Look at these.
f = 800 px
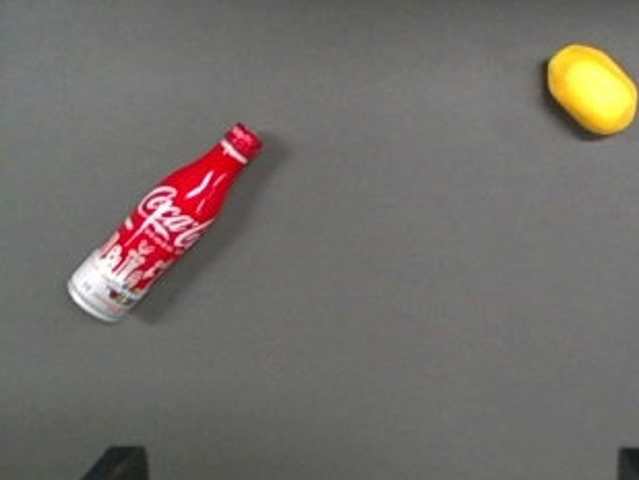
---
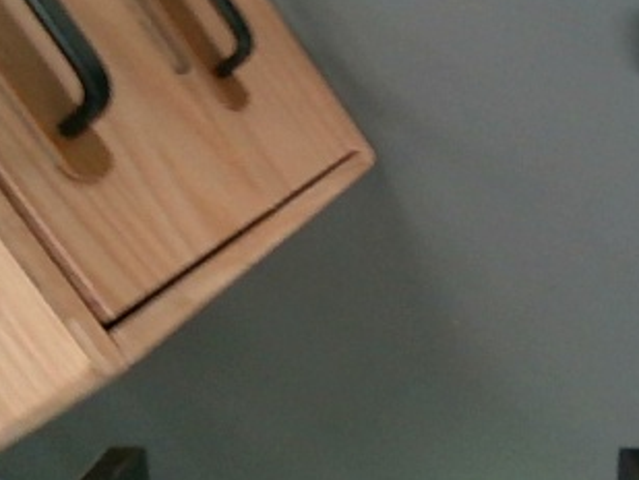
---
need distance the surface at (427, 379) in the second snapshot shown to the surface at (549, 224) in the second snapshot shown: Around 173mm.
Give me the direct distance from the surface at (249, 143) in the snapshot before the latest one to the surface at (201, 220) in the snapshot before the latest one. Estimated: 72mm.
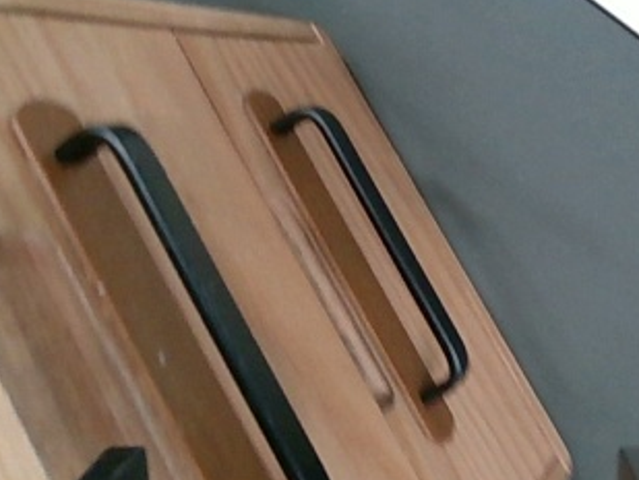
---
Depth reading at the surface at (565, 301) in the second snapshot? Depth: 594mm.
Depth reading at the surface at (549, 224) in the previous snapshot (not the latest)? Looks like 577mm.
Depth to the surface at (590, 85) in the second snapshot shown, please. That's 530mm.
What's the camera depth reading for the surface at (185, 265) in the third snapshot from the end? Somewhere near 695mm.
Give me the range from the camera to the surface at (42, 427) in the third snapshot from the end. About 723mm from the camera.
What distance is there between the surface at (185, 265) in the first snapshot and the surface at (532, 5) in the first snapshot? About 365mm, straight-line.
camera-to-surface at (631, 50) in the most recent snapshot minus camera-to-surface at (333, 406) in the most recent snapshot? It's 91mm deeper.
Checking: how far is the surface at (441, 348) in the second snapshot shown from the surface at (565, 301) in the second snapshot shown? My estimate is 111mm.
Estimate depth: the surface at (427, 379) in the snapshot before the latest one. It's about 663mm away.
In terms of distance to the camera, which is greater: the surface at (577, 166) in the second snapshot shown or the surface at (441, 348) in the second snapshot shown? It's the surface at (441, 348) in the second snapshot shown.
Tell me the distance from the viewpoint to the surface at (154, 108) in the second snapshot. The surface at (154, 108) in the second snapshot sits about 420mm away.
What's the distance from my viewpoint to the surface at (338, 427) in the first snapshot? Somewhere near 693mm.
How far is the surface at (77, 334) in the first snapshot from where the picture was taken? That's 712mm.
